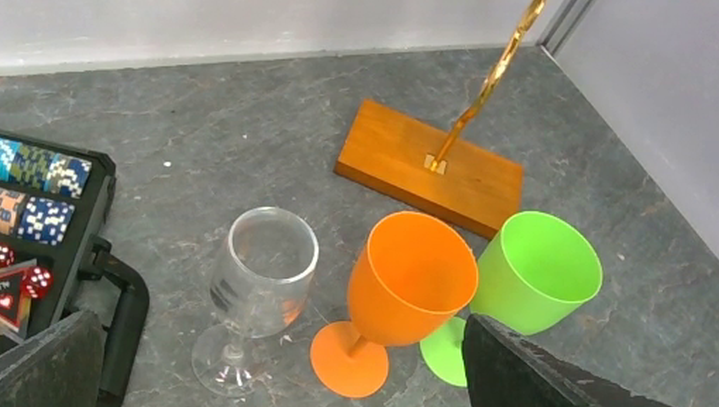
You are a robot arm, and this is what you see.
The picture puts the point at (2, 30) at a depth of 24.3 in.
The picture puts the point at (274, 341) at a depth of 21.0 in.
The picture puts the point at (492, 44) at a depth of 38.0 in.
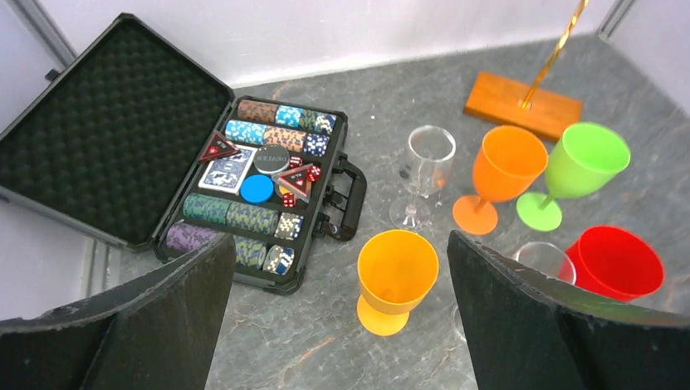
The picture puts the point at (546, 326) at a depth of 3.0 in.
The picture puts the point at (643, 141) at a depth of 26.9 in.
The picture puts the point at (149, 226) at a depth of 20.3 in.
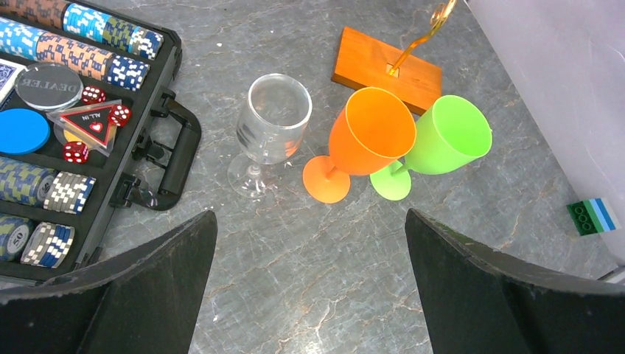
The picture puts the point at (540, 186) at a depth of 24.6 in.
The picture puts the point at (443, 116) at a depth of 16.0 in.
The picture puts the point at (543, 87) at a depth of 27.9 in.
